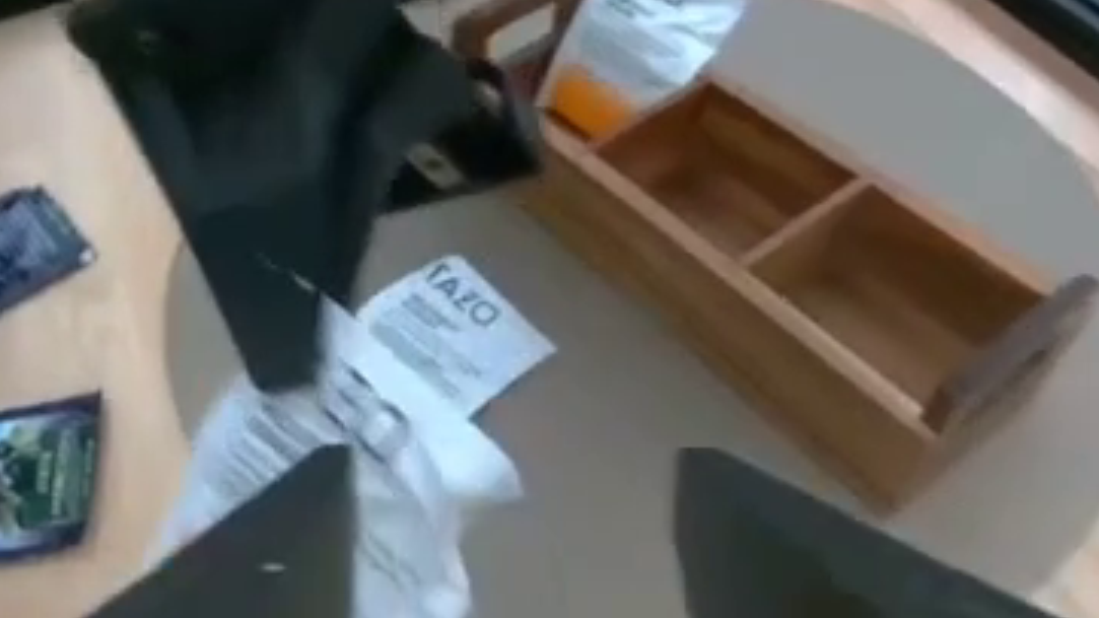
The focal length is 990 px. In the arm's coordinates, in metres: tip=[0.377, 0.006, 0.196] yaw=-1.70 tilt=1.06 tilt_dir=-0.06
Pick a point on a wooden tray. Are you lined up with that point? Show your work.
Wooden tray: at (808, 278)
Going straight down, the gripper lands: below the image
Gap right in the image: about 0.104 m
Gap up in the image: about 0.190 m
Image right, in the arm's axes = (cos(yaw), sin(yaw)) = (cos(-1.70), sin(-1.70)) = (-0.129, -0.992)
Image up, in the arm's axes = (-sin(yaw), cos(yaw)) = (0.992, -0.129)
Move = gap right * image right + gap up * image up = 0.104 * (-0.129, -0.992) + 0.190 * (0.992, -0.129) = (0.175, -0.128) m
Goal = tip + move = (0.377, 0.006) + (0.175, -0.128) = (0.552, -0.122) m
Distance to move = sqrt(0.175^2 + (-0.128)^2) = 0.217 m
Lined up (within 0.02 m)? 0.217 >= 0.02, so no
